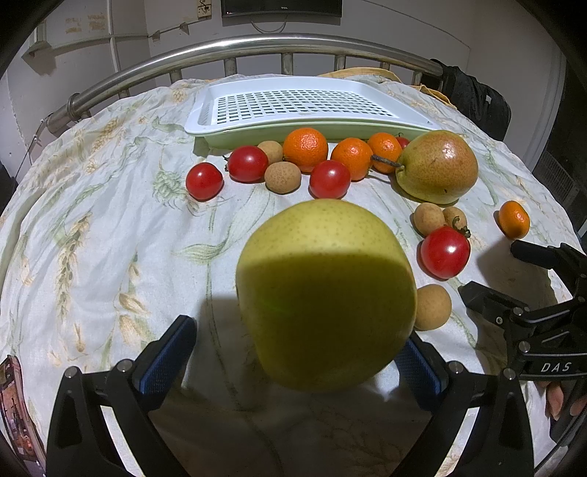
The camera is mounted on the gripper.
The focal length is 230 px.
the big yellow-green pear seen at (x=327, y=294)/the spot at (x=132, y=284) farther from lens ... The spot at (x=132, y=284)
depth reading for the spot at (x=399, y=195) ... 6.7 inches
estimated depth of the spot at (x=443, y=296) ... 3.8 inches
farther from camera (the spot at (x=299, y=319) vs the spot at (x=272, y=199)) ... The spot at (x=272, y=199)
